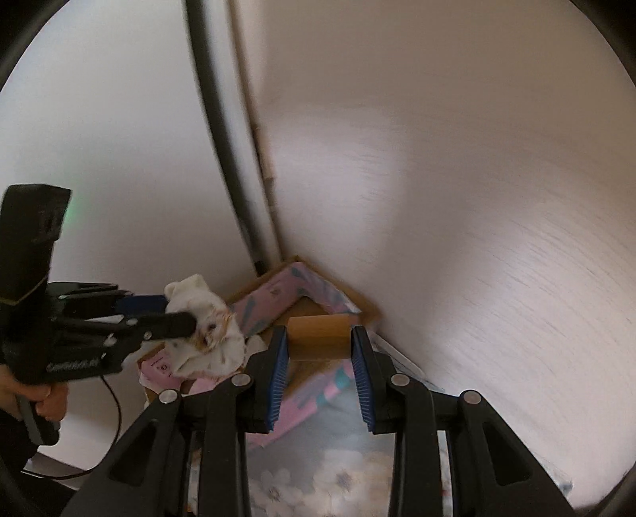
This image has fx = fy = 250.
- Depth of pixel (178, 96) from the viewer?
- roughly 20.1cm
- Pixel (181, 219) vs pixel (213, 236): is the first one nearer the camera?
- yes
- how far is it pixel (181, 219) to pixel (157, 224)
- roughly 3.4cm
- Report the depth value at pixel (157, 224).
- roughly 26.0cm
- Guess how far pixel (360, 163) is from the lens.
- roughly 19.4cm
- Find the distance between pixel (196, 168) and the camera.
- roughly 26.3cm
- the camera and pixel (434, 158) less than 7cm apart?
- no
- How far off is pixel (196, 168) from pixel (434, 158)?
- roughly 26.7cm
